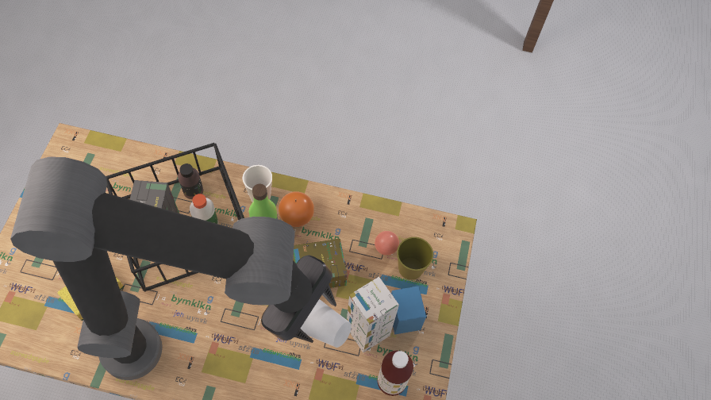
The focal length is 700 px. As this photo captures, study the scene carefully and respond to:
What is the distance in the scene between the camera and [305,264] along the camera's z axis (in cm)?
118.6

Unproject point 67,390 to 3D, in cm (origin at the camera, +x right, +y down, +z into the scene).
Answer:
(-87.6, 58.0, 211.2)

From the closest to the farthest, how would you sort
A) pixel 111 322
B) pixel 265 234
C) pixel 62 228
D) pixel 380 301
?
pixel 62 228
pixel 265 234
pixel 111 322
pixel 380 301

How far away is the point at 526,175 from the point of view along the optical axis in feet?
8.36

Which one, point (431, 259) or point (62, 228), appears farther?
point (431, 259)

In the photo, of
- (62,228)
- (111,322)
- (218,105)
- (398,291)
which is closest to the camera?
(62,228)

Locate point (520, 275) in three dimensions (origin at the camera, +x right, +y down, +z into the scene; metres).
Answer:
(0.562, 0.255, 2.360)

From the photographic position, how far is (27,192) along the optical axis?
34.51 inches

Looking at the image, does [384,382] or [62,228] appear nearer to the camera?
[62,228]

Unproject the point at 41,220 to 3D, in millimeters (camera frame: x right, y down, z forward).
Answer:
(-383, 25, 848)

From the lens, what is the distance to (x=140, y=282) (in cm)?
150.9

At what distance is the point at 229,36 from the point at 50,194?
2.04 m

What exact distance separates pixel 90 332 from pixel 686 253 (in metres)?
2.01

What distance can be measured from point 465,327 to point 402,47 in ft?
3.86

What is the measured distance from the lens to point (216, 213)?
1609mm

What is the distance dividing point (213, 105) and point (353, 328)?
1.42 meters

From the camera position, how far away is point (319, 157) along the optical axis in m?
2.54

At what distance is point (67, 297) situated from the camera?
150.4 centimetres

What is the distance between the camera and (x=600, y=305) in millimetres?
2321

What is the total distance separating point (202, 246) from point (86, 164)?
18.8 cm

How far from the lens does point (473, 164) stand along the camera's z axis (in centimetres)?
255.9

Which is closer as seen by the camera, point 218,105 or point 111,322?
point 111,322

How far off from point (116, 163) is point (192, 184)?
0.24 metres
